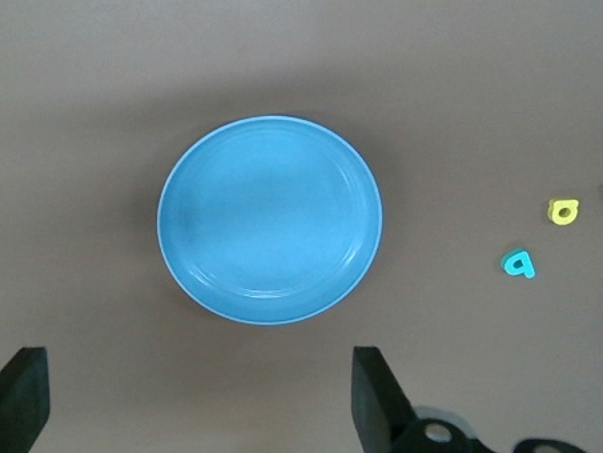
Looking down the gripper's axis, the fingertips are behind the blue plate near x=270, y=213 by 0.31 m.
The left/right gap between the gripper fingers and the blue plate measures 0.04 m to the right.
